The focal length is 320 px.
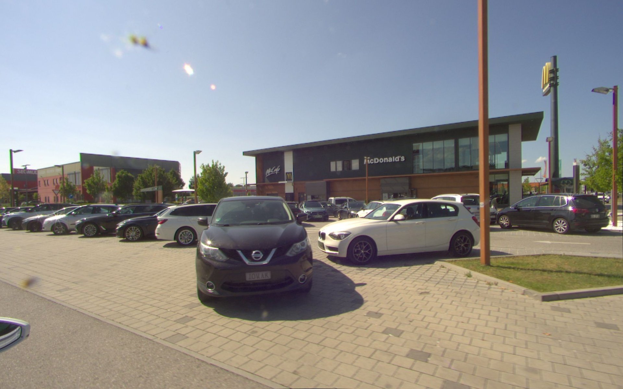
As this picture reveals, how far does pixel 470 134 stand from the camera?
119 feet

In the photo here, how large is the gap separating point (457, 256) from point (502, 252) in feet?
5.99

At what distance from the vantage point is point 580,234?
1245 centimetres

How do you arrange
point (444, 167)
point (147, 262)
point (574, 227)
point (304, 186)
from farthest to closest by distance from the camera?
point (304, 186) → point (444, 167) → point (574, 227) → point (147, 262)

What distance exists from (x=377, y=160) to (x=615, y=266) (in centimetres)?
3633

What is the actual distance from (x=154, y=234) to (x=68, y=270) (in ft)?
18.7

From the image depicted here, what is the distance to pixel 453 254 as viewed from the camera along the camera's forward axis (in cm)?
796

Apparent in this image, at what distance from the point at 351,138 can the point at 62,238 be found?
33955mm

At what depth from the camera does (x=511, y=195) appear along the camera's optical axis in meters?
34.3

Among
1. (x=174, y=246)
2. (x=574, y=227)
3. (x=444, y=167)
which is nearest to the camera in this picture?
(x=174, y=246)

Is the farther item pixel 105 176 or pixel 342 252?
pixel 105 176

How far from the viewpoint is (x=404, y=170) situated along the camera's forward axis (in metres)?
40.5

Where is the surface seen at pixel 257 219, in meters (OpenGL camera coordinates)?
(-1.29, -0.44, -7.61)

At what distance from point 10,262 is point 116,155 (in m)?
77.3

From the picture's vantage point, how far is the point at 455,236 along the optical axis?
7896 millimetres

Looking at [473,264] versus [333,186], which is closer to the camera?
[473,264]

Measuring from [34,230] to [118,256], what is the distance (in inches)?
562

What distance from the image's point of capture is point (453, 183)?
37.4 meters

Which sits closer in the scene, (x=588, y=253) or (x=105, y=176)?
(x=588, y=253)

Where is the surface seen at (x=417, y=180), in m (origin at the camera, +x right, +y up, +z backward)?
(13.11, 2.41, -39.64)

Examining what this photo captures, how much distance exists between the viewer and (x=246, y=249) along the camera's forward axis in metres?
4.38

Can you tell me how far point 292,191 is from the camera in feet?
165

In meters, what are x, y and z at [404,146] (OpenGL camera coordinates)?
(11.71, 6.65, -40.40)
